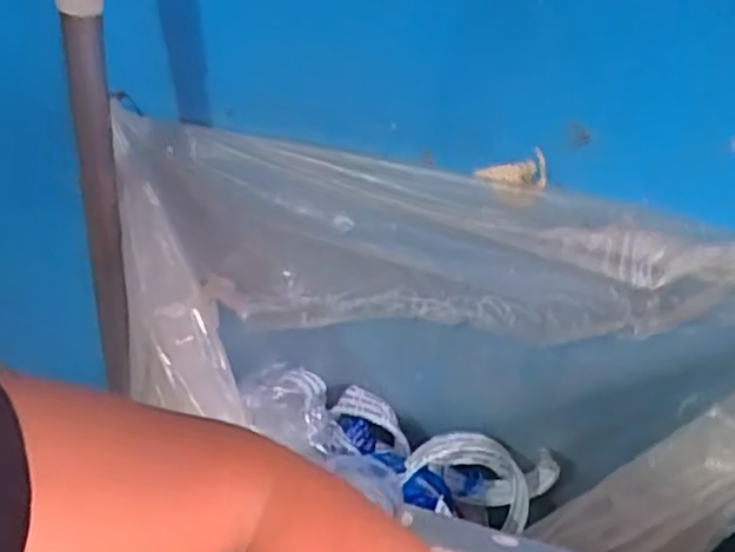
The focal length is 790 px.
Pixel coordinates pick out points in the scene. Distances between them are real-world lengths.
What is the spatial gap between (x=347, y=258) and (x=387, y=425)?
22.3 centimetres

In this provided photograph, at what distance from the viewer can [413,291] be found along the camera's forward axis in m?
0.672

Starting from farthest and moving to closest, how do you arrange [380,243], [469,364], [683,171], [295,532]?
[469,364]
[380,243]
[683,171]
[295,532]

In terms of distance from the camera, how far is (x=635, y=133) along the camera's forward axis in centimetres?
53.5

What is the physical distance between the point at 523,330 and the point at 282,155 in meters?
0.239

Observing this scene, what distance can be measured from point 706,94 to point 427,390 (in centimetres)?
39.1

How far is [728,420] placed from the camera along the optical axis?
0.552 meters

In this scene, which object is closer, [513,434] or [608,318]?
[608,318]

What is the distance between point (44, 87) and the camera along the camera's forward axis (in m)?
0.708

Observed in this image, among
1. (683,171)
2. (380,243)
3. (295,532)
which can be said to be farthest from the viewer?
(380,243)

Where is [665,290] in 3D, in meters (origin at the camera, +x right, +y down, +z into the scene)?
(0.216, 0.010, 0.547)

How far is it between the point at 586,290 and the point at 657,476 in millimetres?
159

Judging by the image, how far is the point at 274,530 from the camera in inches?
12.08

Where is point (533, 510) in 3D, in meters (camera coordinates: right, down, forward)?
(0.170, 0.240, 0.779)

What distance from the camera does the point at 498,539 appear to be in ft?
1.712

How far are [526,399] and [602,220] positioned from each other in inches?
8.83

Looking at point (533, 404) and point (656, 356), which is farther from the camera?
point (533, 404)

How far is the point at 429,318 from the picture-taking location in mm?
692

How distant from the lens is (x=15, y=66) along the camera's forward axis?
28.56 inches

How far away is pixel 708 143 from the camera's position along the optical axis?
533 millimetres

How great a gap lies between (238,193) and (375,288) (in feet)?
0.452

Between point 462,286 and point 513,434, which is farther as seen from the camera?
point 513,434

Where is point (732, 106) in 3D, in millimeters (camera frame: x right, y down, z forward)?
(242, -113, 503)
